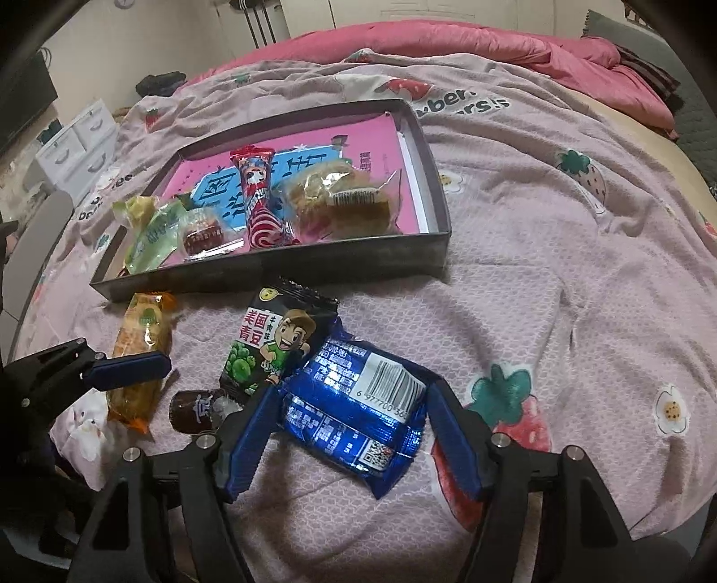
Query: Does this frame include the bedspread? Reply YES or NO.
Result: YES
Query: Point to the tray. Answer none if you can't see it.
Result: x=278, y=269
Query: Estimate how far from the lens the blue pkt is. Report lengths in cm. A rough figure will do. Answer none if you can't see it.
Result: ~11 cm
